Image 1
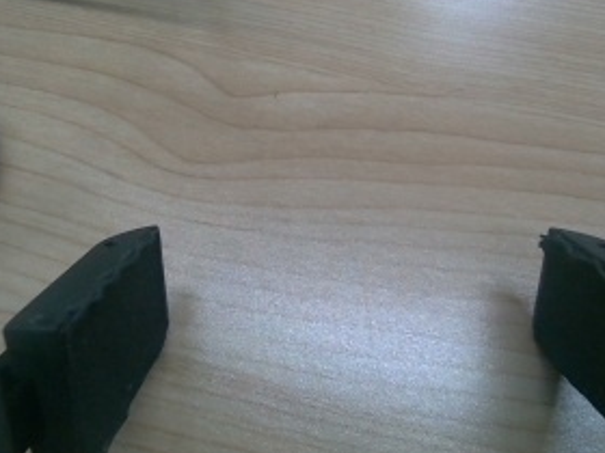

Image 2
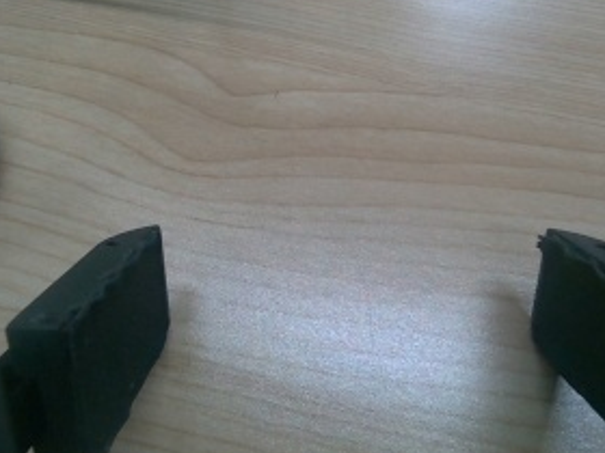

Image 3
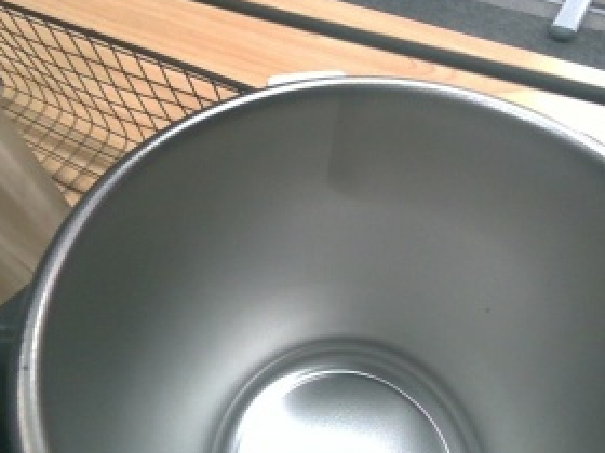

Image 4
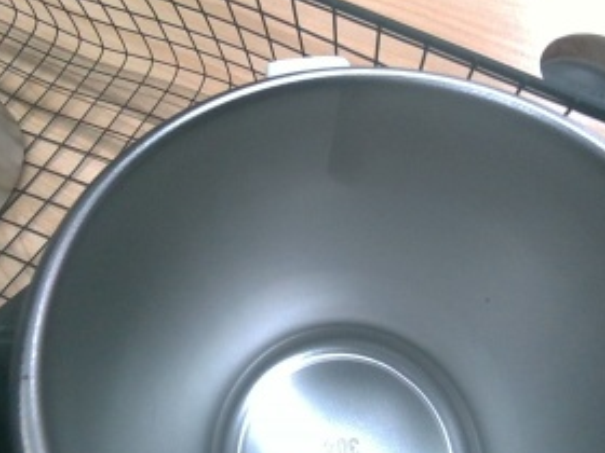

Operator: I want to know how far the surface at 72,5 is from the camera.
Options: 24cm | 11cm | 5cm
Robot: 24cm
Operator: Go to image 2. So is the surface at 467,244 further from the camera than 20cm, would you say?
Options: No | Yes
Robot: No
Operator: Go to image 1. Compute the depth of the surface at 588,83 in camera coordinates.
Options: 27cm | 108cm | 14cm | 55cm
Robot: 14cm
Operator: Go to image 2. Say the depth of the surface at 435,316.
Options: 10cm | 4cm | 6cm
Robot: 10cm
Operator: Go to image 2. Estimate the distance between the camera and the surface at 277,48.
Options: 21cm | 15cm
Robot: 15cm
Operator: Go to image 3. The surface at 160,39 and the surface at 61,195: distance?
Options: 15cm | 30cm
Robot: 15cm
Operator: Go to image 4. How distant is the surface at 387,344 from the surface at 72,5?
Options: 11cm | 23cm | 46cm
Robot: 23cm
